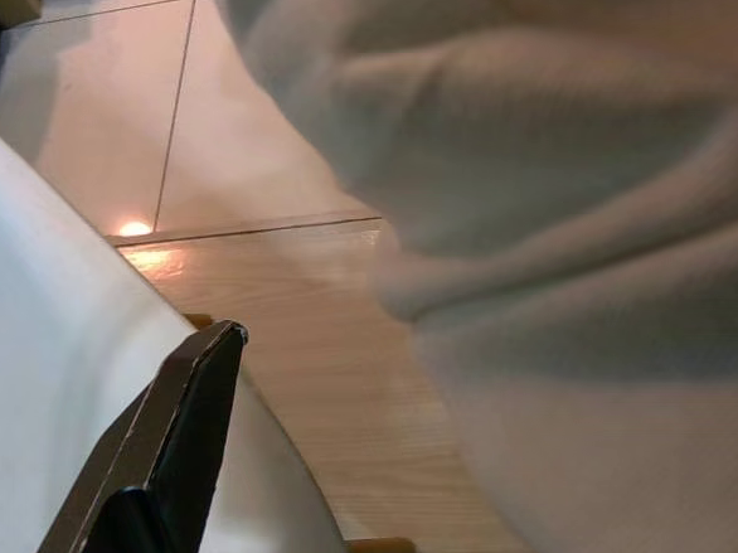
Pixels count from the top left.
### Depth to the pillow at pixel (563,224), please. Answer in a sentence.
The estimated depth of the pillow at pixel (563,224) from the camera is 0.084 metres.

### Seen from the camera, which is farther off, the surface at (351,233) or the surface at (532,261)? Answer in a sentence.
Comparing how far the surface at (351,233) and the surface at (532,261) are from the camera, the farther is the surface at (351,233).

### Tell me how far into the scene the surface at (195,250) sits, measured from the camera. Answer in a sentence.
The estimated depth of the surface at (195,250) from the camera is 0.840 metres.

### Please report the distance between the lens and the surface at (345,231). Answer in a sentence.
From the look of it, the surface at (345,231) is 0.823 metres from the camera.

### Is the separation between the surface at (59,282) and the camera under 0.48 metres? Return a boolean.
True

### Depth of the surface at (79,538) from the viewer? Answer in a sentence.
The distance between the lens and the surface at (79,538) is 0.065 metres.

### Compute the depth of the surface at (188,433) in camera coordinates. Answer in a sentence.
The range from the camera to the surface at (188,433) is 0.081 metres.

